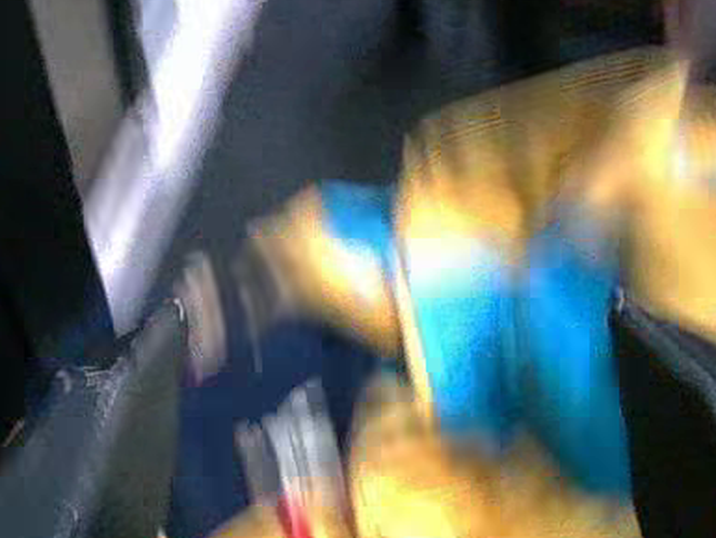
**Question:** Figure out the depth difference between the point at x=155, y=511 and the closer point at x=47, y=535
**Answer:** 2.1 cm.

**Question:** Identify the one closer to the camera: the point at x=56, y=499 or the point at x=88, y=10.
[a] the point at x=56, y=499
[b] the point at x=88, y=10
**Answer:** [a] the point at x=56, y=499

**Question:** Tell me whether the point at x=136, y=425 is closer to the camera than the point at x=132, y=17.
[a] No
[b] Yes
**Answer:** [b] Yes

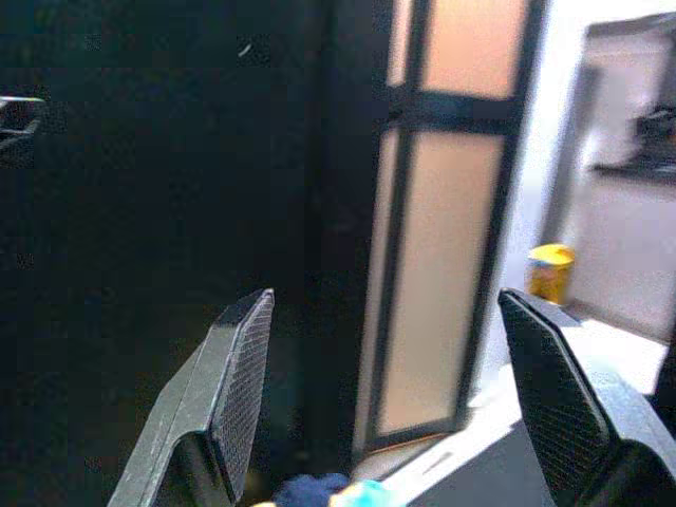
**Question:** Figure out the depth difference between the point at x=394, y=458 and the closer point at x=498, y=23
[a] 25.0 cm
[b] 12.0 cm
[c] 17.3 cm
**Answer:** [a] 25.0 cm

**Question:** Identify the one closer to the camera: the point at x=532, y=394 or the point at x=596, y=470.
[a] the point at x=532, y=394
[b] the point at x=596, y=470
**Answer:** [b] the point at x=596, y=470

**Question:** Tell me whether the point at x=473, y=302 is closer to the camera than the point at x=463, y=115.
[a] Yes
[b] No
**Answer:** [b] No

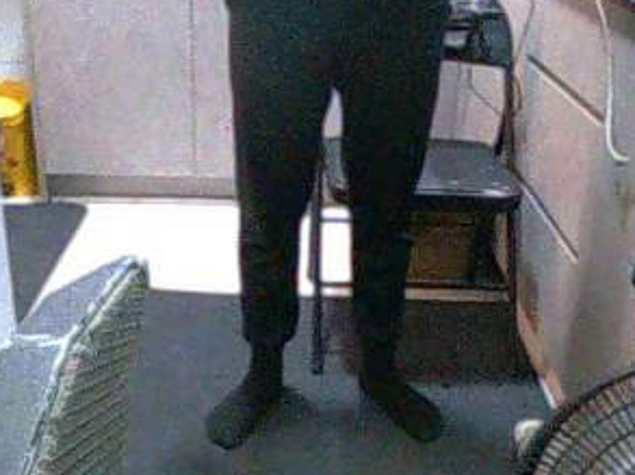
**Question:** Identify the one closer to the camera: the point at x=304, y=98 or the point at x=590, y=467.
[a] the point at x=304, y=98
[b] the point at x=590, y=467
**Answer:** [b] the point at x=590, y=467

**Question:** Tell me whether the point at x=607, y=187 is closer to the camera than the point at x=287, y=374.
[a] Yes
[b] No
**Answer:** [a] Yes

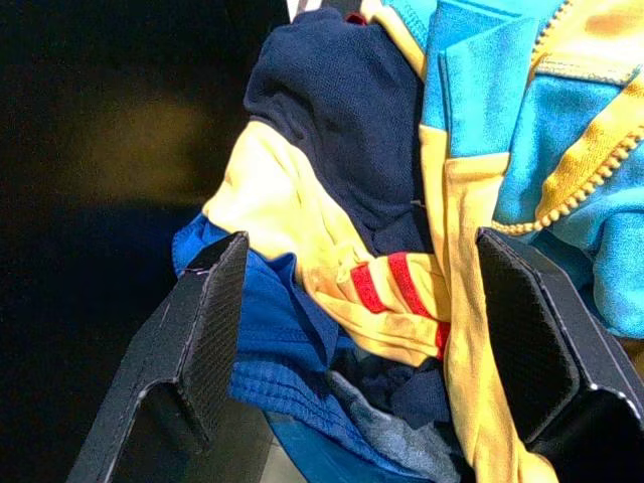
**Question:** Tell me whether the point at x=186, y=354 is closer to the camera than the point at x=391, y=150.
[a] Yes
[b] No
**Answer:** [a] Yes

